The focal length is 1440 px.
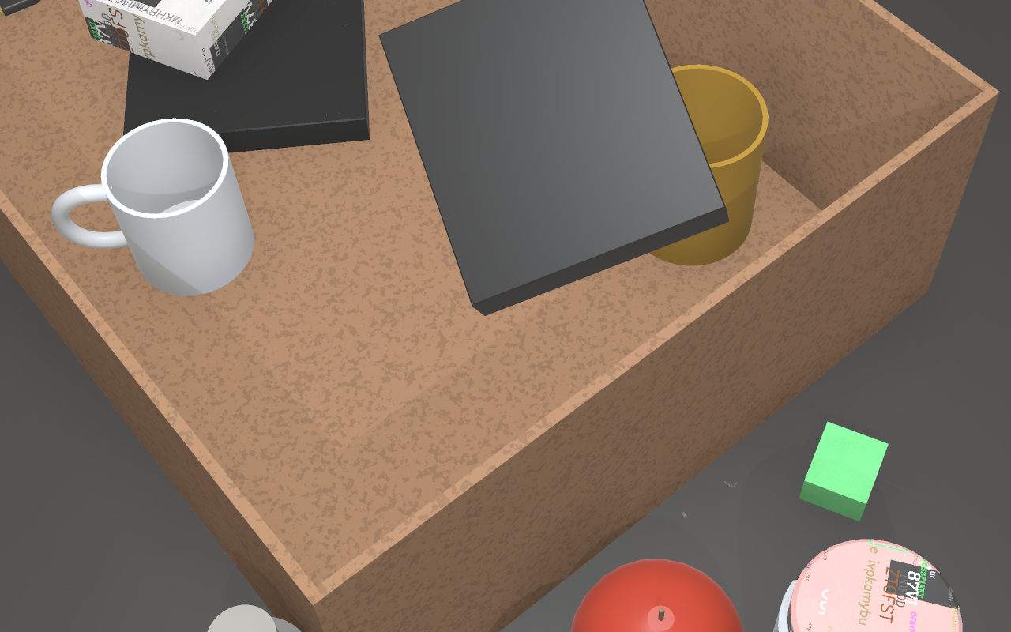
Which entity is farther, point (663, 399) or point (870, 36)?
point (870, 36)

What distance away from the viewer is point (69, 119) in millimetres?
926

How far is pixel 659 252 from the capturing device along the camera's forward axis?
0.841 meters

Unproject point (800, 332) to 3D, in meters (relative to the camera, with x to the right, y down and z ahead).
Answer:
(0.149, 0.009, 0.729)

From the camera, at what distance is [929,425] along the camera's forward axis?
78.2cm

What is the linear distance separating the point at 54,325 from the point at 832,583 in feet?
1.515

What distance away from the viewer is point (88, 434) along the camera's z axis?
80.2 centimetres

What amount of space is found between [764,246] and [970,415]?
15.1 cm

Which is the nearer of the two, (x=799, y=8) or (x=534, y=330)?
(x=799, y=8)

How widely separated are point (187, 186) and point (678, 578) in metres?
0.393

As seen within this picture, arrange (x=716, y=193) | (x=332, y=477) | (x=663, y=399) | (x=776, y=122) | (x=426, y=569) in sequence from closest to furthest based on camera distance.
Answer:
(x=426, y=569) < (x=663, y=399) < (x=716, y=193) < (x=332, y=477) < (x=776, y=122)

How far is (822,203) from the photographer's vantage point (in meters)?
0.855

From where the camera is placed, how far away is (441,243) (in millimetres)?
859

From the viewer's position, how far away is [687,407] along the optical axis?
2.271ft

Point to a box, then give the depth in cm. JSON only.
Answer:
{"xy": [550, 140], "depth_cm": 75.2}

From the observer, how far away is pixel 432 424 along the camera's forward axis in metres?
0.793

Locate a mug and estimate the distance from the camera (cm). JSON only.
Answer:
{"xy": [166, 184], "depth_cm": 86.2}

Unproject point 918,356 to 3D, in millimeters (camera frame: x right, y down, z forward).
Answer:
(231, 23, 806)

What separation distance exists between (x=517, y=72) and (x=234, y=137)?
21.8 cm
